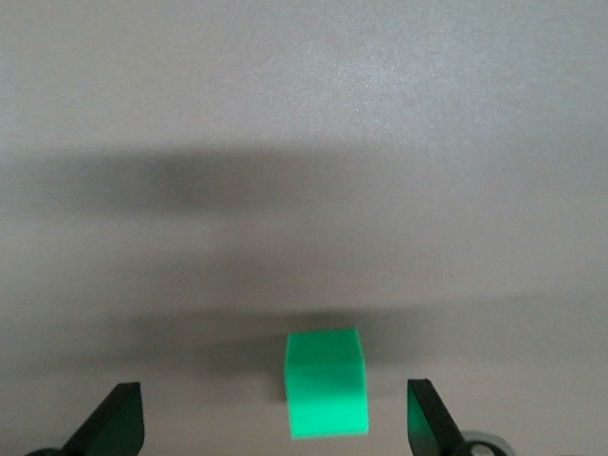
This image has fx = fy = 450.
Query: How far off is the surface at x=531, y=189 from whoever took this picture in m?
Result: 0.208
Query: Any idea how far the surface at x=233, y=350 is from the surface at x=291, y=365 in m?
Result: 0.042
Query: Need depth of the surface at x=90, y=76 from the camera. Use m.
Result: 0.199
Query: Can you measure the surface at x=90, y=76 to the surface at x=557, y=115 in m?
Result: 0.210
